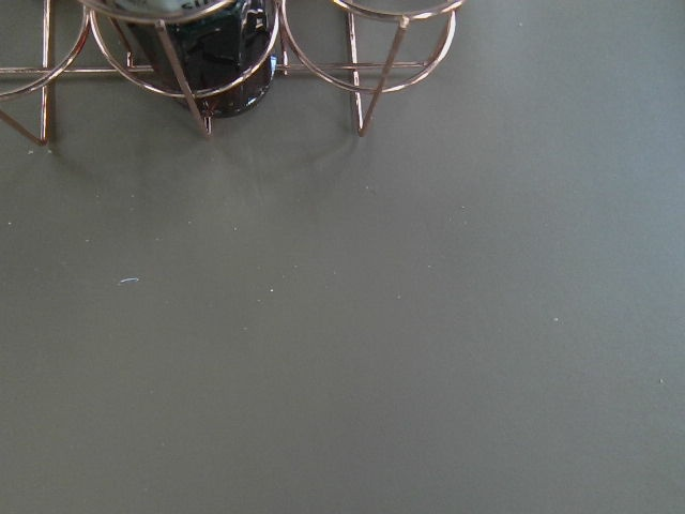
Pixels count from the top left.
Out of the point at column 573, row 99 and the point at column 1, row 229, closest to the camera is the point at column 1, row 229.
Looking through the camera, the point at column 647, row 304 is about 31cm away.
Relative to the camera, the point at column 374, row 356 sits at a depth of 28cm.
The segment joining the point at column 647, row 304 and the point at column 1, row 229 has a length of 38cm.
